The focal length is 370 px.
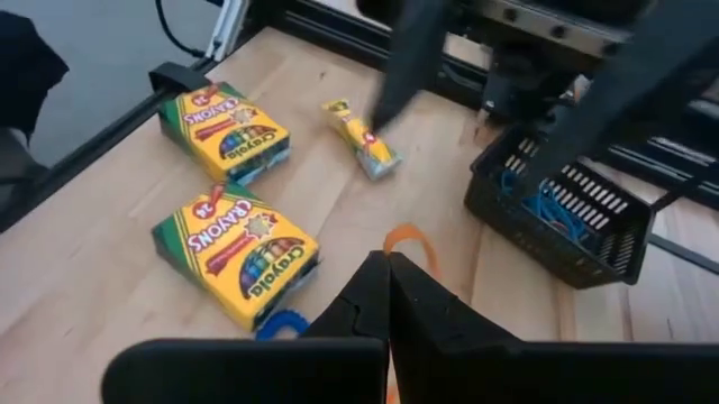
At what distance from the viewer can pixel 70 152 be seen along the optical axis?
0.30 m

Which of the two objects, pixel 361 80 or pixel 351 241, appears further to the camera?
pixel 361 80

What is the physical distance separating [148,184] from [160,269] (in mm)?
81

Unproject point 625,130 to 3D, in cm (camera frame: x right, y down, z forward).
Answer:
(10.2, -2.8, 13.7)

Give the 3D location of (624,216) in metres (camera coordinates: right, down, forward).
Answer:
(0.258, 0.012, 0.348)

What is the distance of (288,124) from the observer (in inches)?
14.81

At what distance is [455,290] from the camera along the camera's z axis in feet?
0.99

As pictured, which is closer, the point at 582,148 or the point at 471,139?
the point at 582,148

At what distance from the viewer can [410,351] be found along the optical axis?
0.244ft

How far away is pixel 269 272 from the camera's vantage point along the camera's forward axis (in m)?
0.25

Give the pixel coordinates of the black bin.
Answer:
(558, 217)

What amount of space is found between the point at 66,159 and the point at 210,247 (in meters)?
0.16

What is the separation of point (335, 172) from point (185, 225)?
14.5 cm

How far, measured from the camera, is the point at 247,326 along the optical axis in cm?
23.6

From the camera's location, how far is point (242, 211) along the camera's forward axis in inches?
10.73

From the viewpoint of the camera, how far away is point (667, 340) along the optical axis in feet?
1.03

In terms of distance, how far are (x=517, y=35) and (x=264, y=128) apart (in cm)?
23.1

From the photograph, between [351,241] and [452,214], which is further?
[452,214]
